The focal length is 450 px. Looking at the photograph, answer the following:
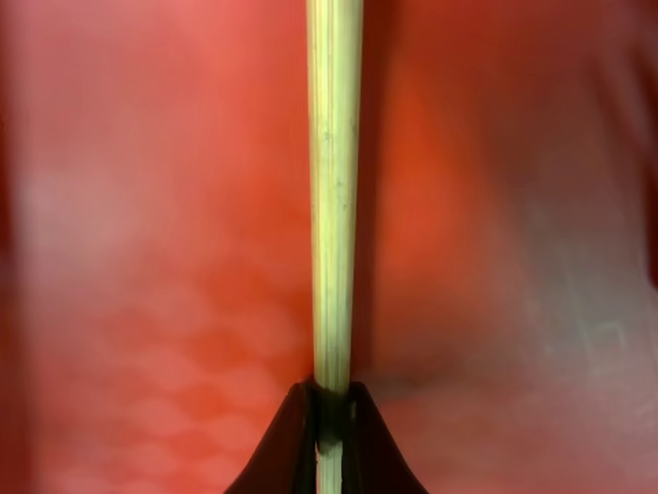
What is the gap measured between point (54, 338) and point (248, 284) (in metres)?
0.04

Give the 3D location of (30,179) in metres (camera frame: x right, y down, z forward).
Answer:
(-0.050, -0.011, 0.074)

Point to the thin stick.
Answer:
(335, 179)

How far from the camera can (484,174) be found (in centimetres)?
7.1

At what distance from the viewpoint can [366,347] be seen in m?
0.09

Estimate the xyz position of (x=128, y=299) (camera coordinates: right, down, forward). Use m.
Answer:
(-0.040, 0.010, 0.088)

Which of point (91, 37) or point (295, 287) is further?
point (295, 287)

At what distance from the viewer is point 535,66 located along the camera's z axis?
0.06 metres

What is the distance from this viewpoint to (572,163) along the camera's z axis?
0.07 m

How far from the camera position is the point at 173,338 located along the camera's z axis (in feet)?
0.31

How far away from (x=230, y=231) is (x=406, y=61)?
0.04m

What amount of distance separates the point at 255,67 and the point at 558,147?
0.05 m

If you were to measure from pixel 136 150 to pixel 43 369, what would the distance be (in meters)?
0.06

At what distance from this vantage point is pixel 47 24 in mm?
64

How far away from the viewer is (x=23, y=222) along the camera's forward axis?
7.8 cm

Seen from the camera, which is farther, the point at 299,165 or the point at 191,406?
the point at 191,406

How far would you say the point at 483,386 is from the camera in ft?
0.32
